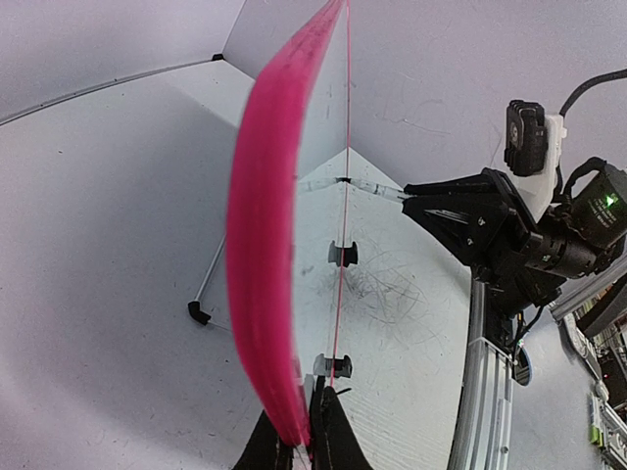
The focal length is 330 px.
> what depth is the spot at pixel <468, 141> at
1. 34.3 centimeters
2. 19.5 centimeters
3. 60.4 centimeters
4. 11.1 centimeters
3.
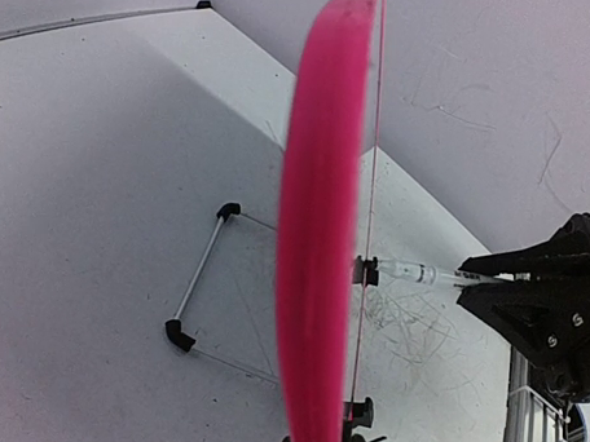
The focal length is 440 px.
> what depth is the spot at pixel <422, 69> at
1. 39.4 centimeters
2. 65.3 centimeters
2.
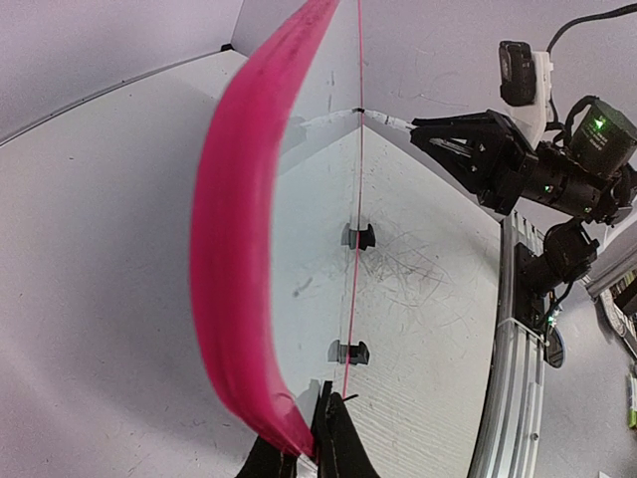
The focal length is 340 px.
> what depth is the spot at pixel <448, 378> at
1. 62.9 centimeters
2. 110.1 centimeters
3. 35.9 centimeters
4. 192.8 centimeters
3.
